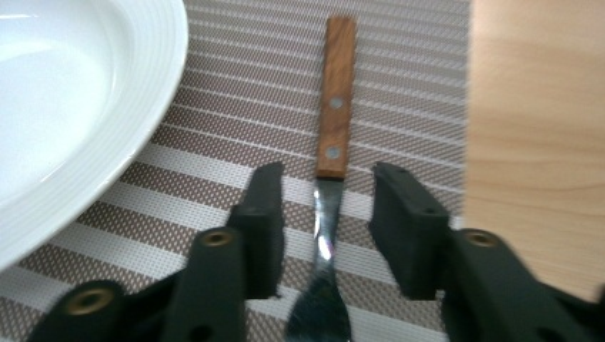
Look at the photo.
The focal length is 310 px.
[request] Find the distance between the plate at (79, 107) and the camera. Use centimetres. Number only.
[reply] 15.1
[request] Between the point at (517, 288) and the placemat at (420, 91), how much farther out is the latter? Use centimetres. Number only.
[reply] 10.2
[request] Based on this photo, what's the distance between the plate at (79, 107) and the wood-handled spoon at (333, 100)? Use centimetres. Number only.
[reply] 12.4
